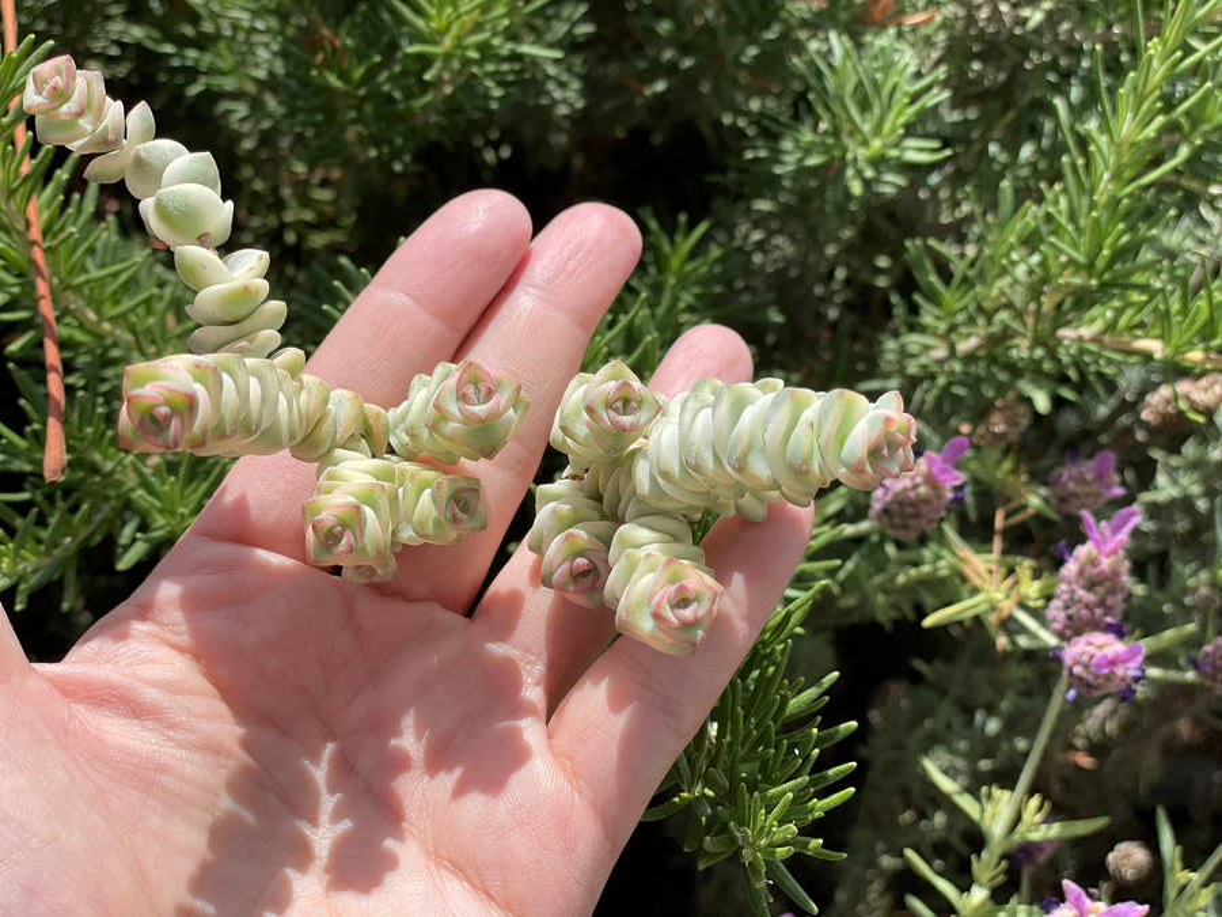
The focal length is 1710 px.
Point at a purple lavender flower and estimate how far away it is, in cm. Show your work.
Position in the image: (1093, 578)
Opposite edges: (1066, 639), (1126, 507)
Size in the image = √((1126 − 1066)² + (639 − 507)²) = 145 px
Real size ≈ 2.9 cm
Distance from the camera = focal length × real size ÷ size in the image = 1710 × 2.9 ÷ 145 = 34.2 cm
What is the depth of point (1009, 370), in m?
0.365
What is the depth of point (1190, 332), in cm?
32.7
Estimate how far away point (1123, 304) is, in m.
0.340
